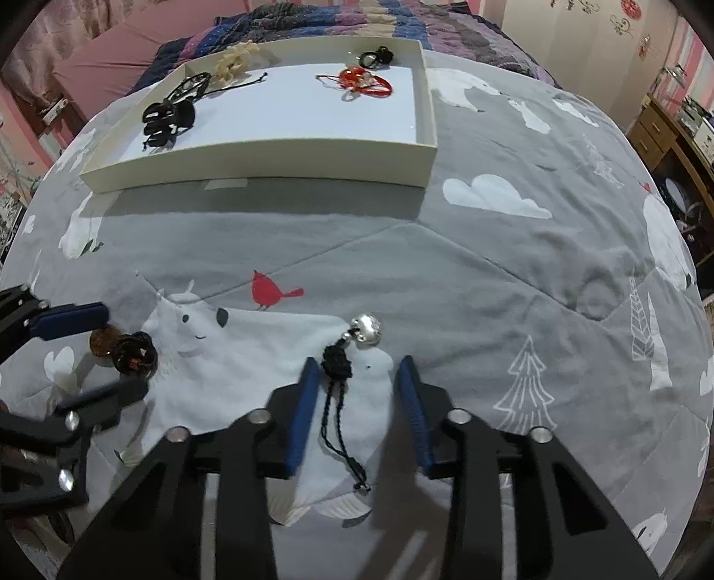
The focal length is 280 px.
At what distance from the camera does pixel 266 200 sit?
0.17 metres

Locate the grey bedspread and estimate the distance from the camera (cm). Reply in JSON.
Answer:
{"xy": [493, 287], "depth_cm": 14.0}

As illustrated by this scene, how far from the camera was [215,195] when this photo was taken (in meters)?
0.17

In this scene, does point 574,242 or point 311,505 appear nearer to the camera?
point 311,505

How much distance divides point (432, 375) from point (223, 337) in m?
0.10

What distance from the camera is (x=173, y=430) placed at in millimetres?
64

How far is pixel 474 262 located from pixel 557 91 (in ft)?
1.22

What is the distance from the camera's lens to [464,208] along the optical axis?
0.528 feet

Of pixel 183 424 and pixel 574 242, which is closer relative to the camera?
pixel 183 424

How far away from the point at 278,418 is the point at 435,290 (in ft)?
0.32

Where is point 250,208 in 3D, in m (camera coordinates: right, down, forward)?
(-0.067, -0.051, 0.164)

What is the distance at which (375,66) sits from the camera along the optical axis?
24.2 cm

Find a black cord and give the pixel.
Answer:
(344, 375)

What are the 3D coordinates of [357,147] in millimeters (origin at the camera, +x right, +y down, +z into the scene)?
(0, -79, 143)

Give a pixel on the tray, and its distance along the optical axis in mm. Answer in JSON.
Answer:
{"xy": [265, 165], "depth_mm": 162}

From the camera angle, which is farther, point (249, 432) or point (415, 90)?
point (415, 90)

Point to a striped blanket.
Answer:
[357,22]

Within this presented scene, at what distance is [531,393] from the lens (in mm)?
117

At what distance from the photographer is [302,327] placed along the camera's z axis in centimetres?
13.3

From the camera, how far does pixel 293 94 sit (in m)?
0.22

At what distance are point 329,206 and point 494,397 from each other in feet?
0.45
